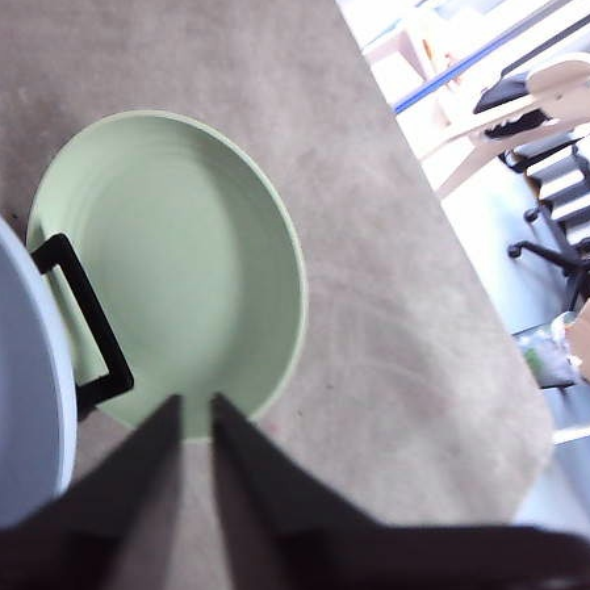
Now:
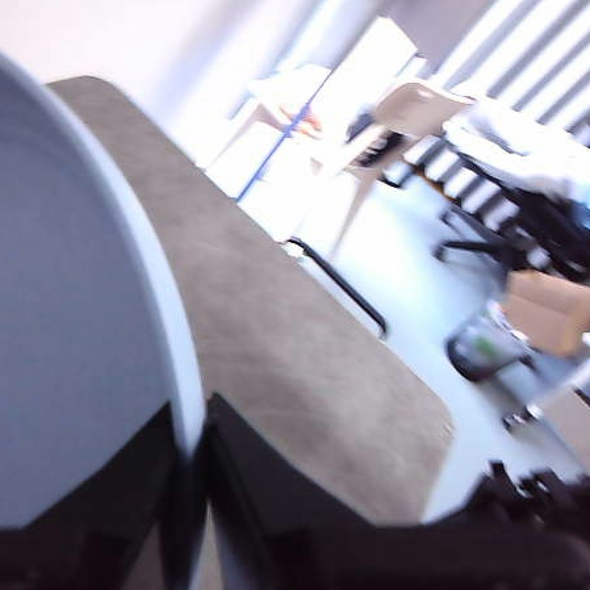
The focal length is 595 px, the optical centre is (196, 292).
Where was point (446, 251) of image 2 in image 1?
[520, 251]
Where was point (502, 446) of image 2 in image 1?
hidden
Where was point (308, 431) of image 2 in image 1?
[426, 401]
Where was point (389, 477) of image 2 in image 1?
[489, 473]
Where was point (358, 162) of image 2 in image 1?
[482, 130]
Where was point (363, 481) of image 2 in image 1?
[466, 469]
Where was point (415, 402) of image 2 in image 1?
[527, 404]
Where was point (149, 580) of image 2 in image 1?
on the gripper
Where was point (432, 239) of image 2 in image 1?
[510, 235]
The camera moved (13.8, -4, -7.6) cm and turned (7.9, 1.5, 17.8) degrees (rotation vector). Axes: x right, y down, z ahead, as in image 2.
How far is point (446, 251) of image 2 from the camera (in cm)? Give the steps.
In image 1: (520, 251)
Lens distortion: small
Corrected for the turn = (520, 251) rotated by (-7.9, -1.5, -17.8) degrees = (482, 239)
Disparity in x = 482 - 446 = 36 px
Pixels from centre = 482 - 196 = 286 px
Depth = (focal length · move right - pixels from centre · move ahead) / disparity = (595 · 13.8 - 286 · (-7.6)) / 36 = (8211 - (-2173.6)) / 36 = 10384.6 / 36 = 288.5 cm
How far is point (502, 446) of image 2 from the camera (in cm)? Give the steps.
In image 1: hidden, so can't triangulate
Estimated depth ≈ 218.6 cm
